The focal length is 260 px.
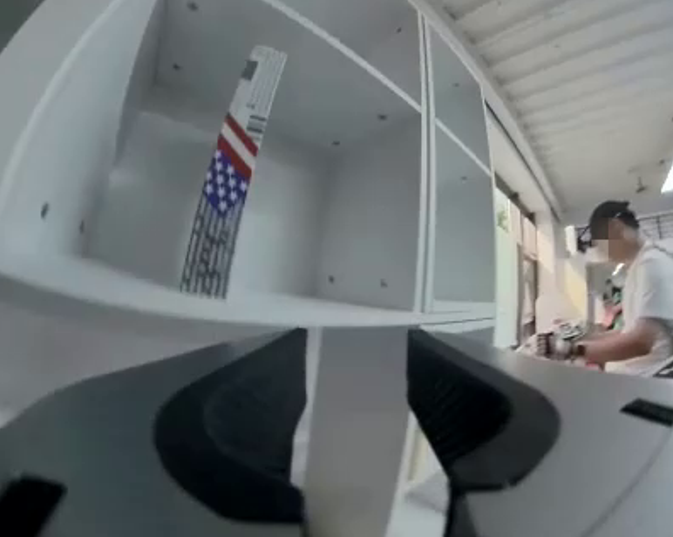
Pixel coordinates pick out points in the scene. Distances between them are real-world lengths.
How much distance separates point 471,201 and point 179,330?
659 millimetres

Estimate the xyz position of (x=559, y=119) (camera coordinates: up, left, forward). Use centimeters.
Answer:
(130.9, -214.3, 164.5)

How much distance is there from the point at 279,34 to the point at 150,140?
25.6 cm

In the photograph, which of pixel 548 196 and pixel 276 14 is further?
pixel 548 196

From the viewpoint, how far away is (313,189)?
50.4 cm

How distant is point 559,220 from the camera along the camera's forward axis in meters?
3.605

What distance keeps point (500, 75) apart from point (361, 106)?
197.2 centimetres

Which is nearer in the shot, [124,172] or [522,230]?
[124,172]

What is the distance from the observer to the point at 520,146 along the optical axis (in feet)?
6.280

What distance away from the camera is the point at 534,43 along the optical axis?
100.1 cm

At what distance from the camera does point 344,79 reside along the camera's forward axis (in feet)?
0.955

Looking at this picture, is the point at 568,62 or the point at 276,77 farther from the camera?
the point at 568,62

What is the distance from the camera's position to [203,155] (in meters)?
0.373

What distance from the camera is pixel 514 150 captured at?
1923 millimetres

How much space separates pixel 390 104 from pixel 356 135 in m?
0.107

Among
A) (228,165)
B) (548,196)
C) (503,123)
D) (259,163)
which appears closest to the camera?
(228,165)

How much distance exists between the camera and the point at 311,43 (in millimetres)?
234

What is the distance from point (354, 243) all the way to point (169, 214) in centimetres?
30.2

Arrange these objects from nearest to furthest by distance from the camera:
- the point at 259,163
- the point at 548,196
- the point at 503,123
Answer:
the point at 259,163 → the point at 503,123 → the point at 548,196

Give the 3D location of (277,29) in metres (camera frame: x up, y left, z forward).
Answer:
(0.274, 0.076, 0.216)

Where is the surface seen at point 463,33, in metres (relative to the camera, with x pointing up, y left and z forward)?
(1.462, -0.806, 1.072)

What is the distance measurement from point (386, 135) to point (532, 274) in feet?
13.158

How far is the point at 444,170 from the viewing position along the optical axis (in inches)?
20.47
